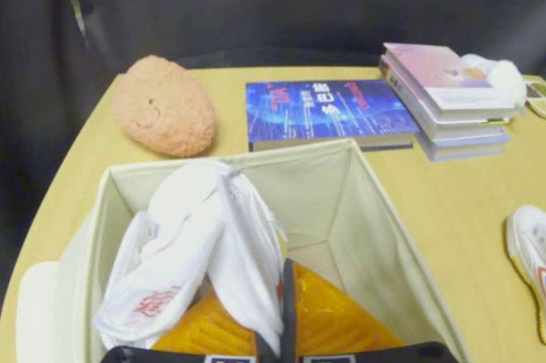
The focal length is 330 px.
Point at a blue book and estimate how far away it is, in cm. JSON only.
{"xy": [301, 113], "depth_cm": 49.0}
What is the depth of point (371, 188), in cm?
23.2
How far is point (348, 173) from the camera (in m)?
0.27
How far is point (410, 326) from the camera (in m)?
0.17
